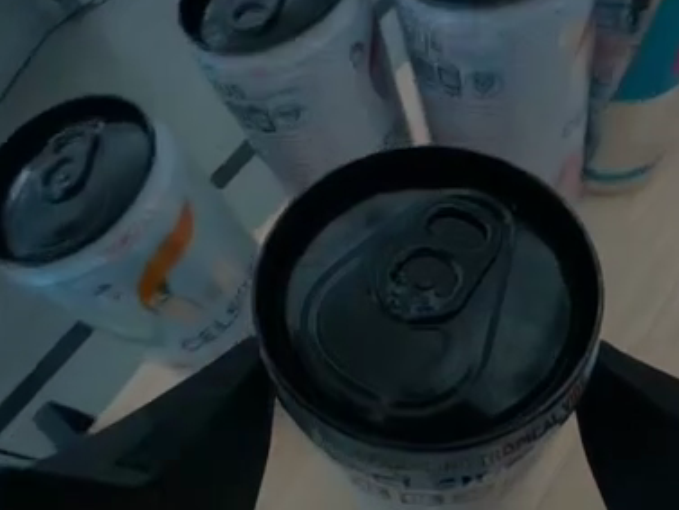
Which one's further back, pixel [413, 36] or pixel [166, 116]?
pixel [166, 116]
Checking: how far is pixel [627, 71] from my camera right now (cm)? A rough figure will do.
21
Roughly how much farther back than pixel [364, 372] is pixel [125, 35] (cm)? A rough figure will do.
218
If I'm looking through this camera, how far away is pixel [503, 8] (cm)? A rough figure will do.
14
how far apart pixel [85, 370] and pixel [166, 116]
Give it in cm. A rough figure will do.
86
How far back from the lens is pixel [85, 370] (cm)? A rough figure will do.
154
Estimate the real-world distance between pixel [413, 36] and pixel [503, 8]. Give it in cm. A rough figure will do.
3
